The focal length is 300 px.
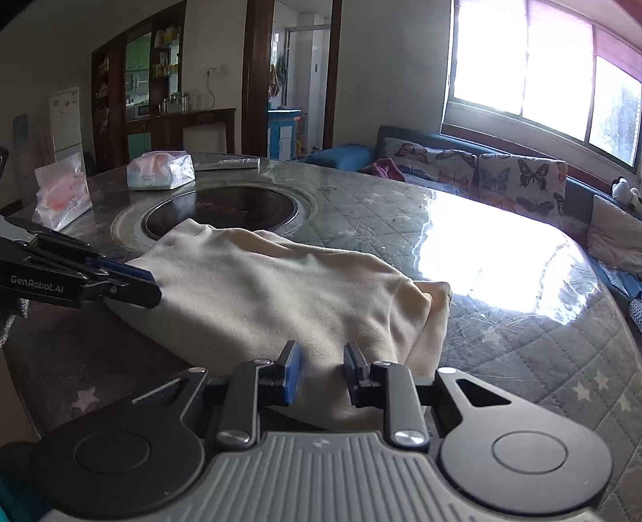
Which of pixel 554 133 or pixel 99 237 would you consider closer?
pixel 99 237

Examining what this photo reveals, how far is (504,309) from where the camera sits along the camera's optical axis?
0.248m

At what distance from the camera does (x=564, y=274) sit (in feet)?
1.056

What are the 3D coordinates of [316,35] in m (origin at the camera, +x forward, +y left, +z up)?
(3.265, 0.068, 3.572)

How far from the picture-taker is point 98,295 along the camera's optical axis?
14.6 centimetres

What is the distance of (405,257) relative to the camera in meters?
0.318

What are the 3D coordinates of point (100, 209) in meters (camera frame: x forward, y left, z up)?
(0.416, 0.400, 0.125)

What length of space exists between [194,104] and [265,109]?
0.759 meters

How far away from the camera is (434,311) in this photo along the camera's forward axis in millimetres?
220

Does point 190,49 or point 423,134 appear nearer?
point 423,134

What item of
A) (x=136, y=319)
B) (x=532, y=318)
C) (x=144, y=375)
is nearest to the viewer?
(x=144, y=375)

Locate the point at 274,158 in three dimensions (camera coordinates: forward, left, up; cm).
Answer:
(325.8, 55.4, 141.6)

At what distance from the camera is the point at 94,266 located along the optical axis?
17.5cm

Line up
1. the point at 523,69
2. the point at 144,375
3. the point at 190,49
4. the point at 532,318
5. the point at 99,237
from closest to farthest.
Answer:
the point at 144,375
the point at 532,318
the point at 99,237
the point at 523,69
the point at 190,49

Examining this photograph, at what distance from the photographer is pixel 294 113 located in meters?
3.211

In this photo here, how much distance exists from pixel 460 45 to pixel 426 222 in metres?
2.665

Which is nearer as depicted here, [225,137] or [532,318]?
[532,318]

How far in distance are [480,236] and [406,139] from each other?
1640 mm

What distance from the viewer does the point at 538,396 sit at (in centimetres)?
16.0

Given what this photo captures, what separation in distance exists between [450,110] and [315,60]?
2619mm

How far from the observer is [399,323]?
201mm

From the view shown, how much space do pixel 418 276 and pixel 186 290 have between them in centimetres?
21.3

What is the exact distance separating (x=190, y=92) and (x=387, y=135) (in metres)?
2.011
